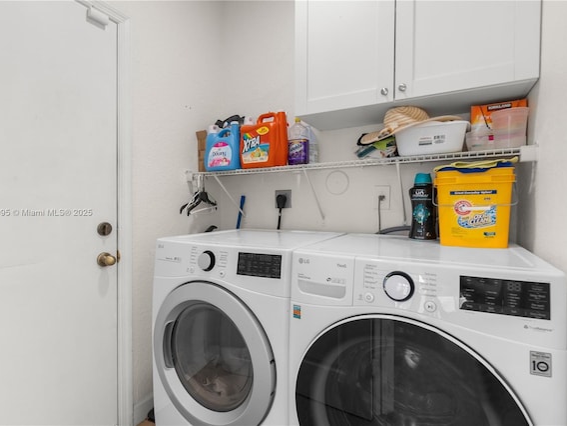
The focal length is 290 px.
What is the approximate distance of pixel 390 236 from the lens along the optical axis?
60.1 inches

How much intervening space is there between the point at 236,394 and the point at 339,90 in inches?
56.8

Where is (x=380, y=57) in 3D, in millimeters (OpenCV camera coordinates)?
(429, -684, 1272)

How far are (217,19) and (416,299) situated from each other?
2.36 metres

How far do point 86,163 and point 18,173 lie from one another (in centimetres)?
27

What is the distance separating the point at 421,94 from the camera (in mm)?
1210

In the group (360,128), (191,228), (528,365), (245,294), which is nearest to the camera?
(528,365)

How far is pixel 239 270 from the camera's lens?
1.12 m

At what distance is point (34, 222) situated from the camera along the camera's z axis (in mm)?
1231

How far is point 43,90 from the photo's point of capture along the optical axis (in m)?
1.25

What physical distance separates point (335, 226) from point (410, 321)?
1.01 metres

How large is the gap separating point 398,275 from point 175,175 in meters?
1.53

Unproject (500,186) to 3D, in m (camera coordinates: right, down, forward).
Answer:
(0.82, -0.10, 1.09)

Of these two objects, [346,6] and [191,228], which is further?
[191,228]

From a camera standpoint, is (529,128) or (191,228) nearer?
(529,128)

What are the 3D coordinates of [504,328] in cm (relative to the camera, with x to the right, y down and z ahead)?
(54, 28, 71)

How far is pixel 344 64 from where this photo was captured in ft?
4.46

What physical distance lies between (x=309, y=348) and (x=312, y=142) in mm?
1201

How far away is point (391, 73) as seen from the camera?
1.26 metres

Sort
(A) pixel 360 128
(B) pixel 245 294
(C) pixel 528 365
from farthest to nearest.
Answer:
(A) pixel 360 128
(B) pixel 245 294
(C) pixel 528 365

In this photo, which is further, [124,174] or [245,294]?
[124,174]

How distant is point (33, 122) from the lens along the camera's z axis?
122 centimetres

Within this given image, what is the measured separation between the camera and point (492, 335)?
72 cm
